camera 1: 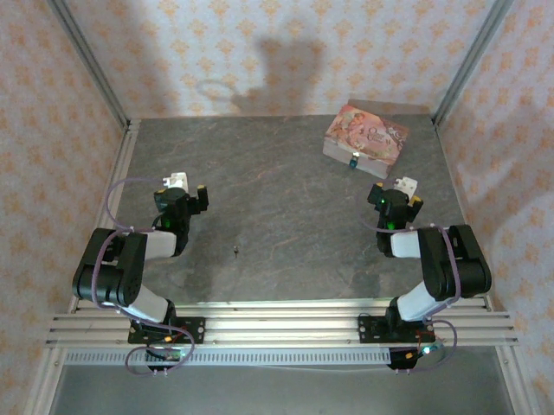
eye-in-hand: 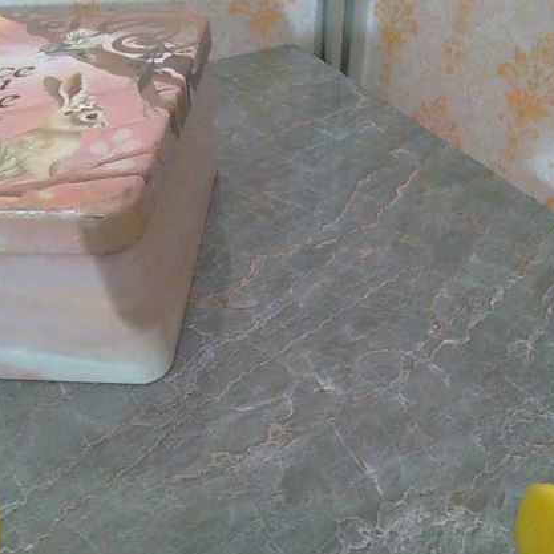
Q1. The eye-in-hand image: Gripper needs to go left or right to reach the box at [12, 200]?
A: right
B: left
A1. B: left

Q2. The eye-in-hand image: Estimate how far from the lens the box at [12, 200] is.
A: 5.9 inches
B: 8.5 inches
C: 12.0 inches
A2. A: 5.9 inches

